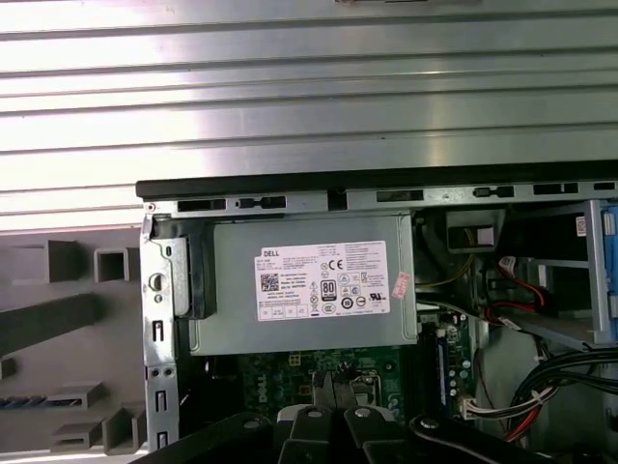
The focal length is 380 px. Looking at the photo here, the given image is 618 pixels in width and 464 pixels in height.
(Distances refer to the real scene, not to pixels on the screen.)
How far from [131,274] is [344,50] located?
300mm

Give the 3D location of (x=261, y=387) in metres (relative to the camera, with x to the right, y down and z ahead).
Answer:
(-0.044, 0.141, 0.359)

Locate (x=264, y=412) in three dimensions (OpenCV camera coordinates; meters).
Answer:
(-0.041, 0.165, 0.358)

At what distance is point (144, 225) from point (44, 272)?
0.187 meters

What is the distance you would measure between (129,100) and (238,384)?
0.295 m

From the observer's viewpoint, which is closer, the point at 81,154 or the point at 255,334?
the point at 255,334

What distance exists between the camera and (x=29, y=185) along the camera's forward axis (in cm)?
37.9

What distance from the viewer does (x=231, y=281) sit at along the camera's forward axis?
222 millimetres

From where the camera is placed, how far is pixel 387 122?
38.8cm

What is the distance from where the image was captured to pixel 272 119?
38.6cm

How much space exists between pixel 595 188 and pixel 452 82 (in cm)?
21.4

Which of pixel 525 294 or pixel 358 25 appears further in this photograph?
pixel 358 25

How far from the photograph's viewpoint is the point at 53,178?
1.246 ft

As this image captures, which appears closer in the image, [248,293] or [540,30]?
[248,293]

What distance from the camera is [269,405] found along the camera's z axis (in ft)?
1.176

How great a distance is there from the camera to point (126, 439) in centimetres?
34.3

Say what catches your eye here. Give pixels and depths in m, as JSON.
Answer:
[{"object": "grey holder tray", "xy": [58, 319], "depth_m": 0.316}, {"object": "thin blue strip", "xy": [24, 400], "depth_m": 0.354}]

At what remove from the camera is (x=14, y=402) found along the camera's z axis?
0.352m
